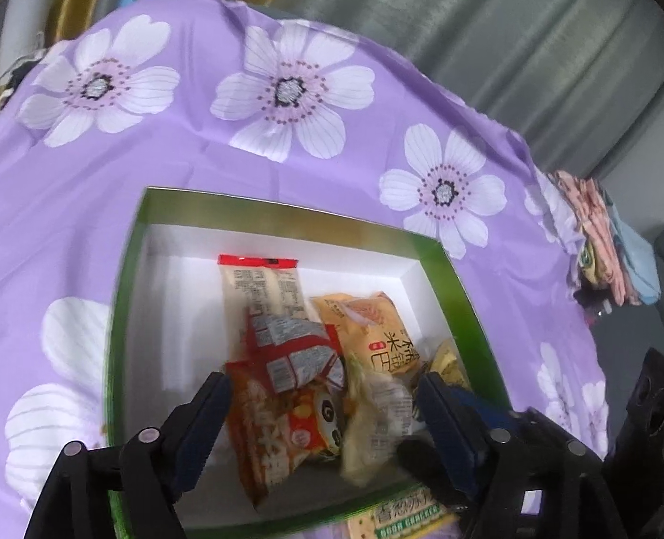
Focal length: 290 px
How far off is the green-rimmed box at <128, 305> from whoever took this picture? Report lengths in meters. 0.138 meters
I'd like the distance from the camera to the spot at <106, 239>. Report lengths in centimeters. 18.8 centimeters
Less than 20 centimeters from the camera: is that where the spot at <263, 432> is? Yes
